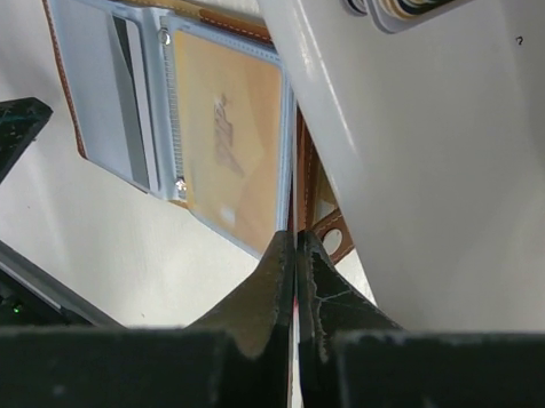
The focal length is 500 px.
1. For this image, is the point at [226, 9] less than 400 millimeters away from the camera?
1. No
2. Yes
2.
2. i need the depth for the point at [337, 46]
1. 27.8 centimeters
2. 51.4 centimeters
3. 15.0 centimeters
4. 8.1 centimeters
4.
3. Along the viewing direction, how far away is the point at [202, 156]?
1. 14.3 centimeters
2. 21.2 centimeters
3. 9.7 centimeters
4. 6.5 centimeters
2.
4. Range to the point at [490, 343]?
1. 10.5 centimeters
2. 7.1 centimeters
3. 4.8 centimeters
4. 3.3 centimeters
4.
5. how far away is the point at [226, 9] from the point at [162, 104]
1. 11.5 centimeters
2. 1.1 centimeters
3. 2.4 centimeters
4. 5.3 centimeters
4.
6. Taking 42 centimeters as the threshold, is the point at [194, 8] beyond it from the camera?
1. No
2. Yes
1.
